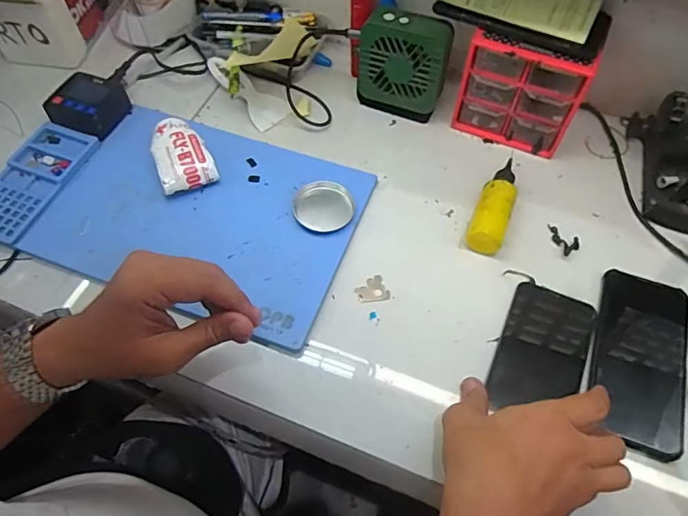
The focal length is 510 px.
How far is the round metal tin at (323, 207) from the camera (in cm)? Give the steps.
Opposite edges: (292, 207), (354, 207)
True span ≈ 6.5 cm
Span in pixels = 354 − 292 = 62 px
Distance from the camera = focal length × true span / span in pixels = 510 × 6.5 / 62 = 53.5 cm
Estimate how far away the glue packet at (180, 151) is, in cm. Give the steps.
Opposite edges: (168, 117), (192, 189)
True span ≈ 8.3 cm
Span in pixels = √((192 − 168)² + (189 − 117)²) = 76 px
Distance from the camera = focal length × true span / span in pixels = 510 × 8.3 / 76 = 55.7 cm
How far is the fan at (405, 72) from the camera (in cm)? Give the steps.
Opposite edges: (413, 12), (391, 114)
True span ≈ 12.0 cm
Span in pixels = √((413 − 391)² + (114 − 12)²) = 104 px
Distance from the camera = focal length × true span / span in pixels = 510 × 12.0 / 104 = 58.8 cm
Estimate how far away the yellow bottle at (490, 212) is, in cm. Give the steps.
Opposite edges: (510, 157), (478, 253)
True span ≈ 10.9 cm
Span in pixels = √((510 − 478)² + (253 − 157)²) = 101 px
Distance from the camera = focal length × true span / span in pixels = 510 × 10.9 / 101 = 55.0 cm
